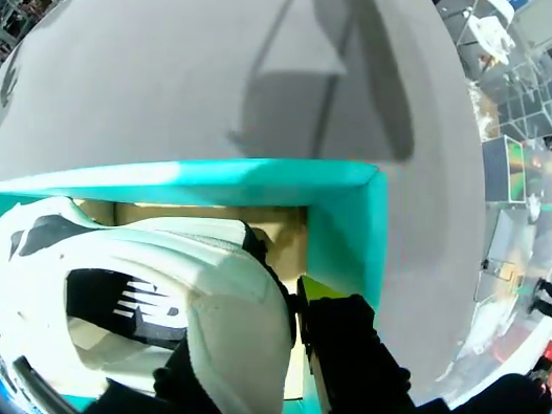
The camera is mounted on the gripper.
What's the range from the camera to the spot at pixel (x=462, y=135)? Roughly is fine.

22 cm

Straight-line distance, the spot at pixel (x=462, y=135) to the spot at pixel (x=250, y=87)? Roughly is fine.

29 cm

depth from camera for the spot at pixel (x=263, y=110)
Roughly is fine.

21 cm

